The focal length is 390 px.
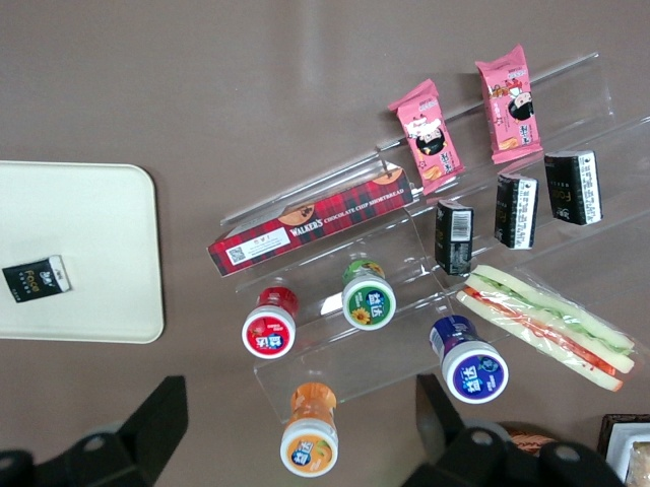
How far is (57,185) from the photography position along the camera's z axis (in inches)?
21.37

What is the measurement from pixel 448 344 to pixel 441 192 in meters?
0.235

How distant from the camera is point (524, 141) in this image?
0.461m

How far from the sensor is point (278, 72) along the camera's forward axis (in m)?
0.508

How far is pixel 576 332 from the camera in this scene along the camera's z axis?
0.338 m

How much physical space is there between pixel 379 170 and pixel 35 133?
0.473 m

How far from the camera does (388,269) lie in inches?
21.81

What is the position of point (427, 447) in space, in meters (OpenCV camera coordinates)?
(0.030, 0.063, 0.121)

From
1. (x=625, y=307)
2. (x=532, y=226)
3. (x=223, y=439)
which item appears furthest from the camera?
(x=223, y=439)

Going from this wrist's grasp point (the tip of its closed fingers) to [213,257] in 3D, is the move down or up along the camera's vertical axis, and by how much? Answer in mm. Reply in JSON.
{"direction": "up", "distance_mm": 38}

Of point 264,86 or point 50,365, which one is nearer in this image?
point 264,86

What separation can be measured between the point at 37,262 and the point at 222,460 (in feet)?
1.376

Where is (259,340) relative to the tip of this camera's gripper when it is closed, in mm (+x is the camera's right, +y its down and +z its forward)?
(-63, 48, 254)

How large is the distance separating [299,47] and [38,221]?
44.1 cm

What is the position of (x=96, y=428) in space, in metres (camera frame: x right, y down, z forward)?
(-0.381, 0.303, 0.634)

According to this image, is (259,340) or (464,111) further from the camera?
(464,111)

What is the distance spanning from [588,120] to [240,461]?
73.3cm

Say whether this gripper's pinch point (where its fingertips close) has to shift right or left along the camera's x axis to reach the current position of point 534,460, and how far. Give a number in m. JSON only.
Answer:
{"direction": "right", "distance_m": 0.060}

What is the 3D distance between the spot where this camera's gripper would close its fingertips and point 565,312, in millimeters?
293

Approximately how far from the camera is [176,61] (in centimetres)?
50.7

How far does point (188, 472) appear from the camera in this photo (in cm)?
65.2

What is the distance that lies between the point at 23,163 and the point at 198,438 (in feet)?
1.605

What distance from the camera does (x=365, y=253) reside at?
0.547 meters

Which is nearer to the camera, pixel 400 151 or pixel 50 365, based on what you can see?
pixel 400 151

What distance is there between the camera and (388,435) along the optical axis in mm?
631

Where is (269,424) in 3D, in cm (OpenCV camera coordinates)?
(-9.7, 29.2, 62.9)

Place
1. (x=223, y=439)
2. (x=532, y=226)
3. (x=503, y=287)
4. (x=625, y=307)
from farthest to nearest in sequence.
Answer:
(x=223, y=439) > (x=625, y=307) > (x=532, y=226) > (x=503, y=287)
